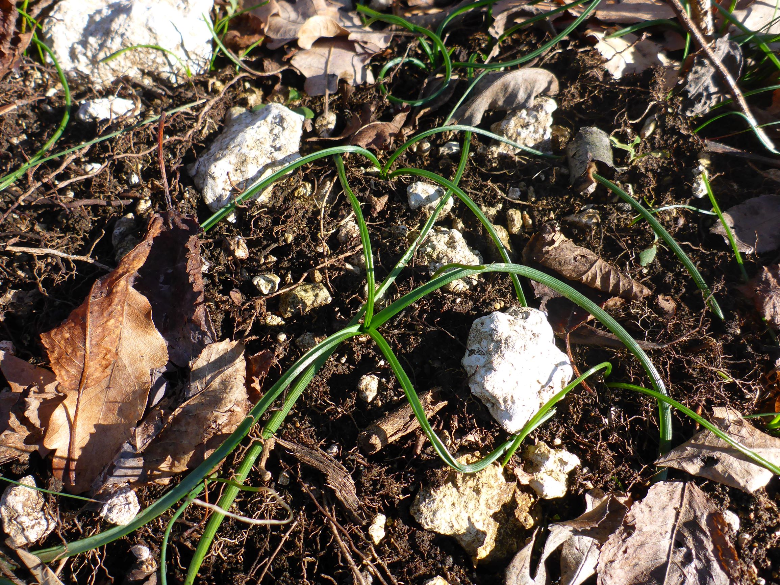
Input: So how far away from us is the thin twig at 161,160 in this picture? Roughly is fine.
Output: Depth: 17 cm.
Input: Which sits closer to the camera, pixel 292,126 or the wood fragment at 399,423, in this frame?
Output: The closer one is the wood fragment at 399,423.
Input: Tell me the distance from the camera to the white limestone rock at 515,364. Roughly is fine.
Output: 16 cm from the camera.
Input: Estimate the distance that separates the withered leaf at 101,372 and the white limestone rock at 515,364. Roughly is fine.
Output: About 12 cm.
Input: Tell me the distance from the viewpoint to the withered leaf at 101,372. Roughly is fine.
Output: I'd say 15 cm.
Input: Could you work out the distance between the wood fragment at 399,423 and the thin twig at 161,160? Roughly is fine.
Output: My estimate is 12 cm.
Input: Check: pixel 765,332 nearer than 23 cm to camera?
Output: yep
